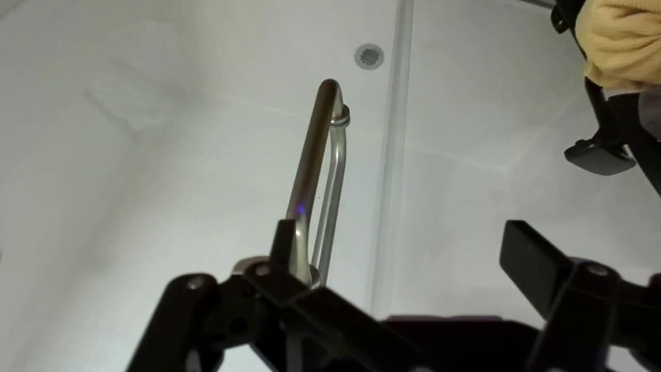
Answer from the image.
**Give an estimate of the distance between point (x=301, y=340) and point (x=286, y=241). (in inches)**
approx. 1.8 inches

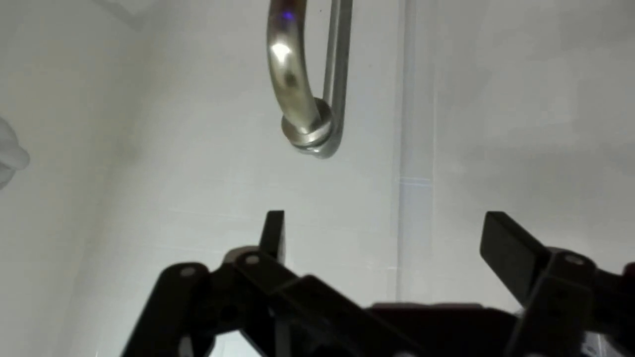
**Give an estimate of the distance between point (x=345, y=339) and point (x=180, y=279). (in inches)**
approx. 2.0 inches

